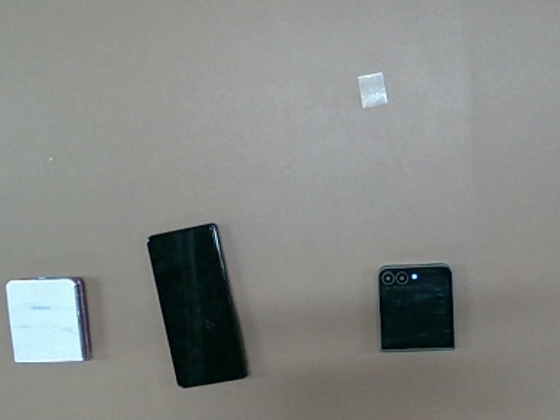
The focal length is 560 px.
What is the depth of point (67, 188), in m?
0.559
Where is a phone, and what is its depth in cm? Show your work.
Pixel: (188, 263)
Edges: (181, 230), (214, 383)
Apparent size = √((214 − 181)² + (383 − 230)²) = 157 px
Real size ≈ 15.7 cm
Distance from the camera = focal length × real size / apparent size = 560 × 15.7 / 157 = 56.0 cm
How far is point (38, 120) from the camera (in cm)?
55.3
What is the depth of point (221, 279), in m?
0.552
